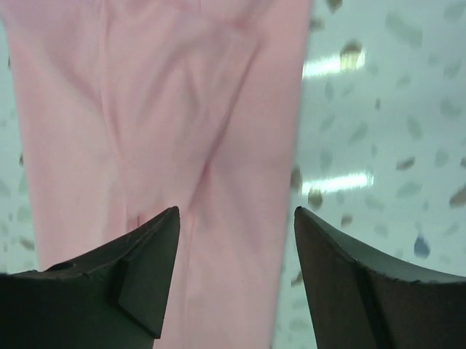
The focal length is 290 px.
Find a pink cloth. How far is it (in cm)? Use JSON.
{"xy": [157, 105], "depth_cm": 22.8}
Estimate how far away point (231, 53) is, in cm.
21.2
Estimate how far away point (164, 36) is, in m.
0.21
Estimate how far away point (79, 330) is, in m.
0.06
